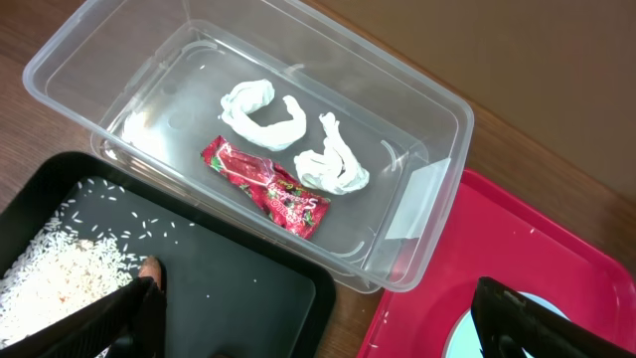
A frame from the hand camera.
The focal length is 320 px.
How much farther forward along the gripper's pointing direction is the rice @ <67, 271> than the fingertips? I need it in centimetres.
Approx. 14.1 cm
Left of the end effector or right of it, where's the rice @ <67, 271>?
Left
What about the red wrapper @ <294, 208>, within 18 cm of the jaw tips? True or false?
False
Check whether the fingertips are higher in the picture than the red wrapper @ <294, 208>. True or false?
False
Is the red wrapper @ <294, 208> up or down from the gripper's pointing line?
Down
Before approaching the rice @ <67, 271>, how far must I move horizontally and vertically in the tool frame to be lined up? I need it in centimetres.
21.7 cm left / 12.1 cm down
